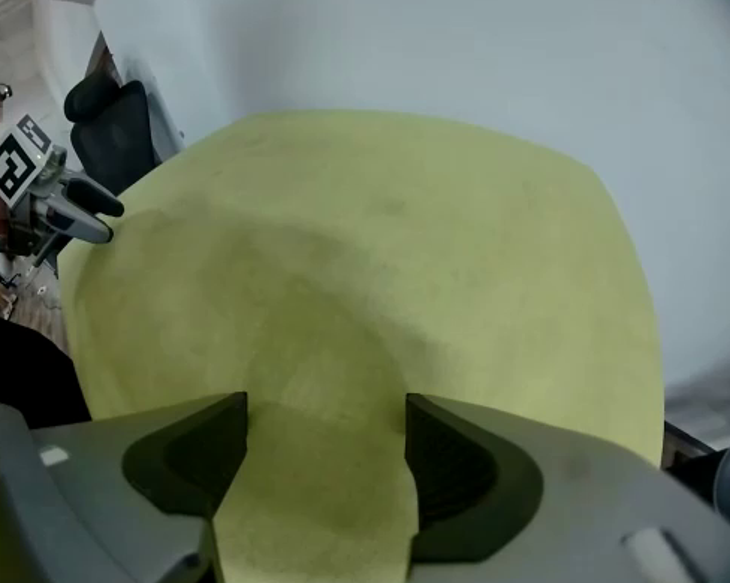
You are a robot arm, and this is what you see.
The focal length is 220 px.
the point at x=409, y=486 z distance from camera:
8.5 cm
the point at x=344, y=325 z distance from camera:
13.2 cm
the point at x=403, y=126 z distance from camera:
33.3 cm
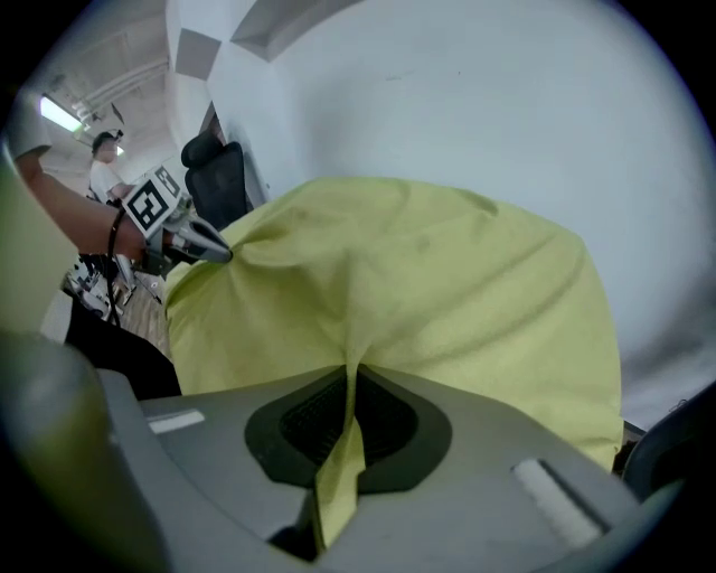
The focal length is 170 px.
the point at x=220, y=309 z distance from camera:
19.2 cm
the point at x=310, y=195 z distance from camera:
42.1 cm
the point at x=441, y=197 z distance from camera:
29.3 cm
